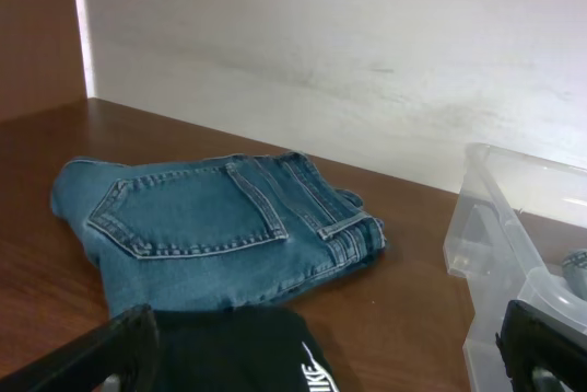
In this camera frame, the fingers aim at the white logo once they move down.
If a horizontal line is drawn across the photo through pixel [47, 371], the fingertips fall above it.
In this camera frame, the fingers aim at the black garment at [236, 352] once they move down.
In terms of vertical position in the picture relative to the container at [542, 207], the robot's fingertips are further down.
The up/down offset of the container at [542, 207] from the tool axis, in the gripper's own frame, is 127mm down.
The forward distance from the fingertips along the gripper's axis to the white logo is 90mm.
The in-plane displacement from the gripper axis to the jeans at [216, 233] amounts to 102mm to the left and 95mm down.
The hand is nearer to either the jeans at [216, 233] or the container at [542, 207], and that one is the jeans.
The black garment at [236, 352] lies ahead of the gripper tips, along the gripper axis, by 99mm.
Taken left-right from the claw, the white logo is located 10mm to the left.
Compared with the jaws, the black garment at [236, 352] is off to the left.
